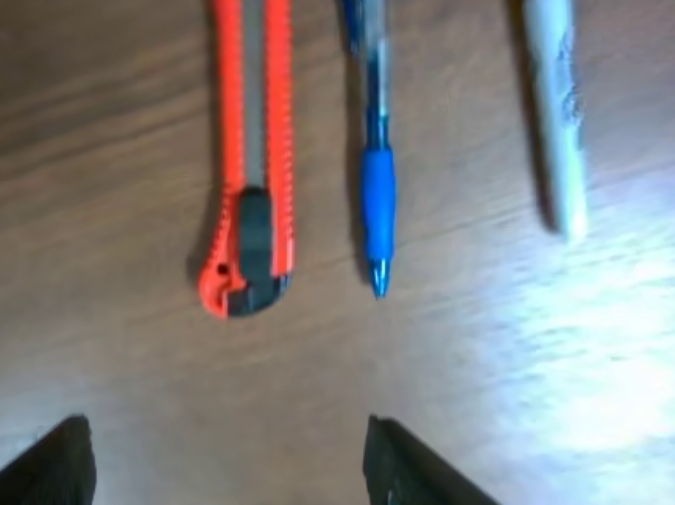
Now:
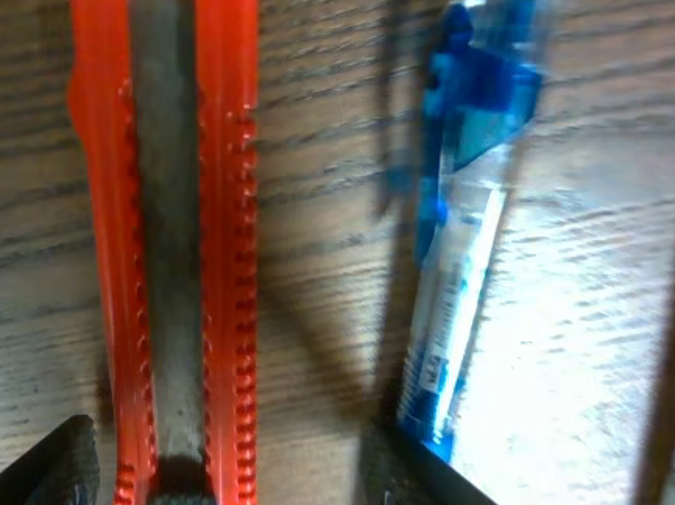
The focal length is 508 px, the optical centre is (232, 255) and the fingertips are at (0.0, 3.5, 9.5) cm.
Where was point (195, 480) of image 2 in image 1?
[262, 191]
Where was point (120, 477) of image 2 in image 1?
[224, 191]
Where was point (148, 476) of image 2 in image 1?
[238, 190]
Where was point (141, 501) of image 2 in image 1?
[235, 204]
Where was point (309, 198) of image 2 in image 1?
[310, 41]
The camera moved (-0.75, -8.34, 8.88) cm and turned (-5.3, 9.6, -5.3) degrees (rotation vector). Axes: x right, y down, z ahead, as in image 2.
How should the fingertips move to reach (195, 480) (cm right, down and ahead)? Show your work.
Same point in image 1: (262, 191)
Lens distortion: small
Without the rotation = (262, 191) rotated by (5.3, -9.6, 5.3) degrees = (185, 141)
Shift in y = 141 - 480 = -339 px
Pixels from centre = 141 - 255 = -114 px
Depth = (focal length × move down - pixels from centre × move ahead) / shift = (508 × (-8.34) - (-114) × 8.88) / (-339) = (-4236.72 - (-1012.32)) / (-339) = -3224.4 / (-339) = 9.5 cm
Right of the camera = (x - centre x) × depth / focal length = (195 - 232) × 9.5 / 508 = -0.7 cm
Down from the camera = (y - centre y) × depth / focal length = (480 - 255) × 9.5 / 508 = 4.2 cm
Offset = (right, down, depth) - fingertips = (-0.7, 4.2, 9.5) - (0.0, 3.5, 9.5) = (-0.7, 0.7, 0.0) cm
Between the fingers? yes
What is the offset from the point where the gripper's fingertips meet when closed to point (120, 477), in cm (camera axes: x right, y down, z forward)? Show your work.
Same point in image 1: (224, 191)
Lens distortion: small
Without the rotation = (224, 191) rotated by (5.3, -9.6, 5.3) degrees = (145, 137)
Shift in y = 137 - 477 = -340 px
Pixels from centre = 137 - 255 = -118 px
Depth = (focal length × move down - pixels from centre × move ahead) / shift = (508 × (-8.34) - (-118) × 8.88) / (-340) = (-4236.72 - (-1047.84)) / (-340) = -3188.88 / (-340) = 9.4 cm
Right of the camera = (x - centre x) × depth / focal length = (120 - 232) × 9.4 / 508 = -2.1 cm
Down from the camera = (y - centre y) × depth / focal length = (477 - 255) × 9.4 / 508 = 4.1 cm
Offset = (right, down, depth) - fingertips = (-2.1, 4.1, 9.4) - (0.0, 3.5, 9.5) = (-2.1, 0.6, -0.1) cm
Between the fingers? maybe
